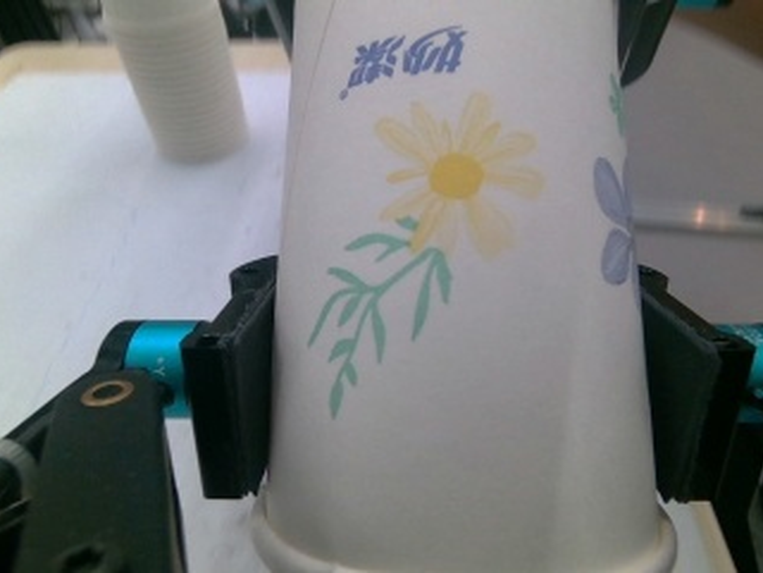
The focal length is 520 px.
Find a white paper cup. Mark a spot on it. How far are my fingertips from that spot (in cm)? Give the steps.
Where the fingertips would meet: pixel (439, 320), depth ≈ 11.4 cm
White paper cup: pixel (170, 34), depth ≈ 32.2 cm
Forward = object depth − fingertip depth = 32.2 − 11.4 = 20.8 cm
Right of the fingertips ≈ -15.1 cm
Down from the fingertips ≈ -16.5 cm
Total distance = √(forward² + right² + down²) = √(20.8² + (-15.1)² + (-16.5)²) = 30.5 cm
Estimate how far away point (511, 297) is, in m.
0.070
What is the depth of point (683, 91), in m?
1.851
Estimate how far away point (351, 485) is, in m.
0.070
